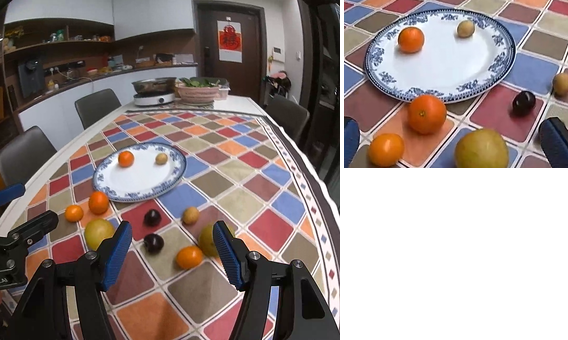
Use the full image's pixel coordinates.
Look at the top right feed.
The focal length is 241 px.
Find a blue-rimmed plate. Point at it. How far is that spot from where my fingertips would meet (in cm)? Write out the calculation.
Where the fingertips would meet: pixel (449, 116), depth ≈ 13.1 cm
Blue-rimmed plate: pixel (503, 38), depth ≈ 35.6 cm
Forward = object depth − fingertip depth = 35.6 − 13.1 = 22.5 cm
Right of the fingertips ≈ 8.2 cm
Down from the fingertips ≈ -5.8 cm
Distance = √(forward² + right² + down²) = √(22.5² + 8.2² + (-5.8)²) = 24.6 cm
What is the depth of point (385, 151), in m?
0.20
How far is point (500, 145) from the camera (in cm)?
18.8
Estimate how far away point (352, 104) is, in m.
0.28
